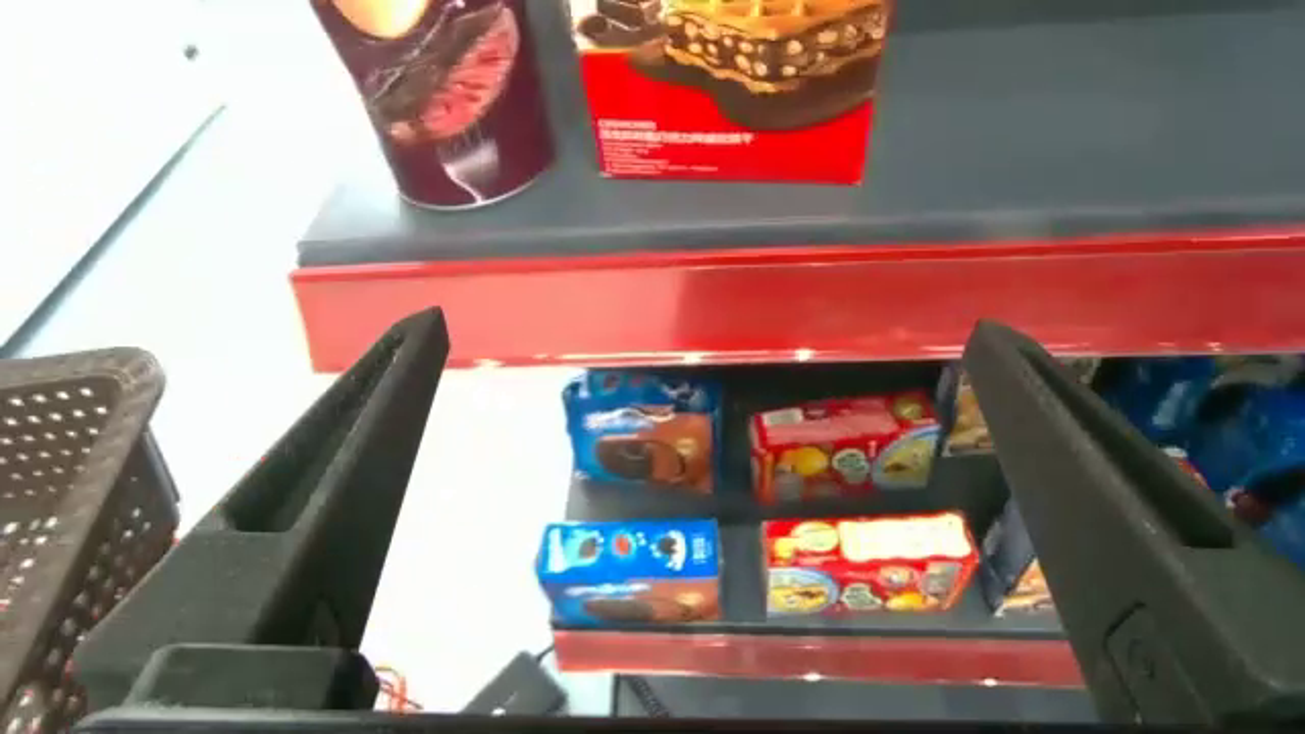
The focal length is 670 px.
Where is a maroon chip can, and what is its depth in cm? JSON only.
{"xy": [437, 54], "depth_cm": 19.9}
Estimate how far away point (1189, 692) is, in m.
0.07
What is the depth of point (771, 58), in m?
0.20
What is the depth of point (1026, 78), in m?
0.26
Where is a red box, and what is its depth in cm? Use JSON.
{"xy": [853, 563], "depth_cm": 45.2}
